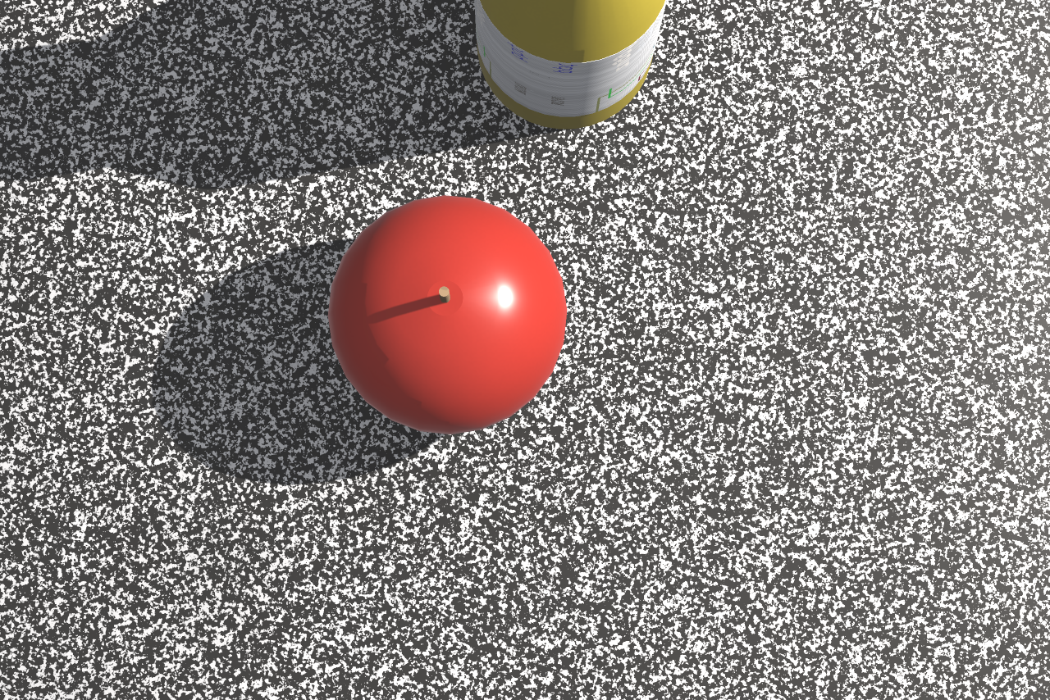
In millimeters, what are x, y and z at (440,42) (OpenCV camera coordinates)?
(-23, -85, 644)

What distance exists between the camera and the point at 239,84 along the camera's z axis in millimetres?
642

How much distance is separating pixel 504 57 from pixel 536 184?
0.057m

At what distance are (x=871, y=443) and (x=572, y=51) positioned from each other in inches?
5.72

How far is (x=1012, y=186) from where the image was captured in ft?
2.099

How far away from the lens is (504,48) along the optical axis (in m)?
0.582

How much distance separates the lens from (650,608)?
2.046ft

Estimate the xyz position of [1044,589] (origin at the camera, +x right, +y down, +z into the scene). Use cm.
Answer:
(13.9, 6.4, 62.5)

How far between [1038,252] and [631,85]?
121 millimetres

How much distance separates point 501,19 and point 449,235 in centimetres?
5.7

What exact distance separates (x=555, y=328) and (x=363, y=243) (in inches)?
2.09

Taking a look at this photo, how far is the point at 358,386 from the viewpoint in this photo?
0.596 meters

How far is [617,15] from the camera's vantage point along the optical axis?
21.70 inches

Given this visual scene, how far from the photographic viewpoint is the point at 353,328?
0.585m

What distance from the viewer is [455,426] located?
59.4 cm

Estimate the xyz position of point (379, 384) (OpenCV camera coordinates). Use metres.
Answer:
(-0.037, 0.009, 0.587)

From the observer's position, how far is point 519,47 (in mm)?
570

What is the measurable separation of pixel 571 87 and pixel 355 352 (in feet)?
0.285
